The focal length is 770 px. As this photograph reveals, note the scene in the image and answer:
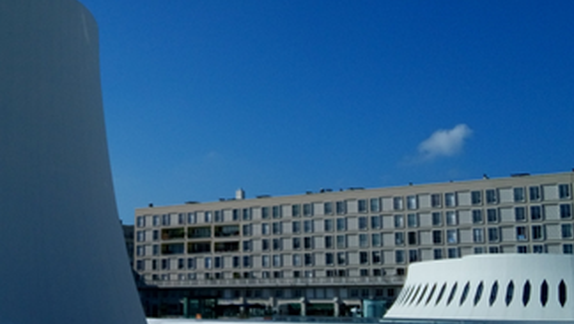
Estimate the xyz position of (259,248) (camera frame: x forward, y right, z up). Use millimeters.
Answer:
(69973, -2559, -7870)

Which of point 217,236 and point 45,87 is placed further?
point 217,236

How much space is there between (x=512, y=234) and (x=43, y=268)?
155ft

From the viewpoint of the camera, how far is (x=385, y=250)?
6453 cm

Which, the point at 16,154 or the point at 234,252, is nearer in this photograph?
the point at 16,154

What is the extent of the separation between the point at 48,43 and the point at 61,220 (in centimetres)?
503

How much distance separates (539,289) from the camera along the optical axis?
1956cm

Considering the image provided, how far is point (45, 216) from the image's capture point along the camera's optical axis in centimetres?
1932

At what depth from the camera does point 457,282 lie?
22.4 metres

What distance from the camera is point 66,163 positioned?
66.9 ft

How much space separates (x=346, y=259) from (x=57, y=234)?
48.3m

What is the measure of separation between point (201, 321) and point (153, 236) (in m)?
62.0

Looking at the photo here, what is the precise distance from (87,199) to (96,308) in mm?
3081

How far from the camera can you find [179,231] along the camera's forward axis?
74080 millimetres

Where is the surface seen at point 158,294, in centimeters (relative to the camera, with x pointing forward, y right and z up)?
(7546, -1276, -1322)

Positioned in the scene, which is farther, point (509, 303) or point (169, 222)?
point (169, 222)

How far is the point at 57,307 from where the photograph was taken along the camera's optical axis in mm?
18837

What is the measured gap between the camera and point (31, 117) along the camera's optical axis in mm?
19791

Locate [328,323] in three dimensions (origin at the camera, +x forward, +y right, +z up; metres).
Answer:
(12.56, 0.65, -2.59)

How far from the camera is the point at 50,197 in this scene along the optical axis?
1963cm

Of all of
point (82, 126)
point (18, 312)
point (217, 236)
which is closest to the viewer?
point (18, 312)

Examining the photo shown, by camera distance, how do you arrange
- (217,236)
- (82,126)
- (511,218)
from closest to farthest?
(82,126) → (511,218) → (217,236)

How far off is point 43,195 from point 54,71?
144 inches
